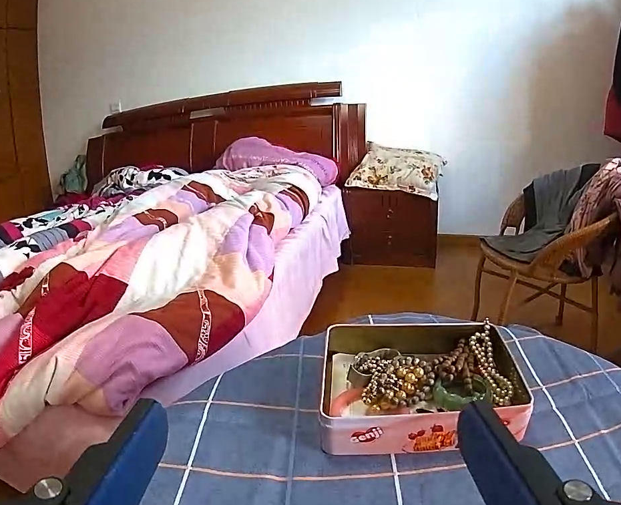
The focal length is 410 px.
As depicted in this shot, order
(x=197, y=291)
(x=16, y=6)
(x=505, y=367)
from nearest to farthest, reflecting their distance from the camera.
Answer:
(x=505, y=367) → (x=197, y=291) → (x=16, y=6)

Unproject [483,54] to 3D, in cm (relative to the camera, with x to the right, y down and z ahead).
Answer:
(106.2, -125.8, 219.3)

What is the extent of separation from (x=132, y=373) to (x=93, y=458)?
1.944 ft

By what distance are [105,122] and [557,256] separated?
3.032 metres

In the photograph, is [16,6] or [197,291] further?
[16,6]

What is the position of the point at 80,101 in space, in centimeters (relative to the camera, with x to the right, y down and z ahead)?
(-188.8, -129.1, 286.4)

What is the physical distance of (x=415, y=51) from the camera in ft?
7.498

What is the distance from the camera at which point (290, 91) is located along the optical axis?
2420 millimetres

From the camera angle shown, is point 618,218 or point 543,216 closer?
point 618,218

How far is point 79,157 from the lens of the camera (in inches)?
113.62

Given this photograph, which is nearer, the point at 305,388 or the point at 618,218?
the point at 305,388

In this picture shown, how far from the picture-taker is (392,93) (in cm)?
239.6

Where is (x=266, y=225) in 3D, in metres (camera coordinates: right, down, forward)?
(-0.135, -0.085, 1.274)

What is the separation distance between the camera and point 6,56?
7.995ft

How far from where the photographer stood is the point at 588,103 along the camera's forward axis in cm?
210.3

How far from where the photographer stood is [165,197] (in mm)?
1595

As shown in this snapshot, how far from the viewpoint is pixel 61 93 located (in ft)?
9.457

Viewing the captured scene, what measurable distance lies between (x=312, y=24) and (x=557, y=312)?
86.31 inches

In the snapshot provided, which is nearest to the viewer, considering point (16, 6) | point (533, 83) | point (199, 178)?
point (199, 178)

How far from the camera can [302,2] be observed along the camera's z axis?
232.6 centimetres

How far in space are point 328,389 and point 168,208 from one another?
1.264 m

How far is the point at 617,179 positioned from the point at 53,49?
3.969m

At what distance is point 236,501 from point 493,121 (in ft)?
8.432
